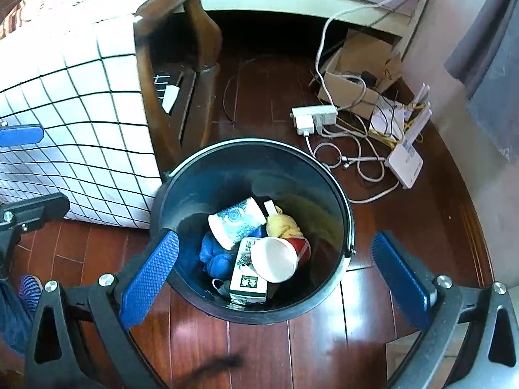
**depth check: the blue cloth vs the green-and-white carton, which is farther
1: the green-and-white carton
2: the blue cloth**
2

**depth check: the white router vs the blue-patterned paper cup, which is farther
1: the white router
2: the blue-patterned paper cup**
1

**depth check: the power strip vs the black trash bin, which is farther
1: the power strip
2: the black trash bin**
1

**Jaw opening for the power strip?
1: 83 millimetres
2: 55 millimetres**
1

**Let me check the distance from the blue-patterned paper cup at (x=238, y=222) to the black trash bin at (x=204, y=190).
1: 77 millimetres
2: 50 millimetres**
1

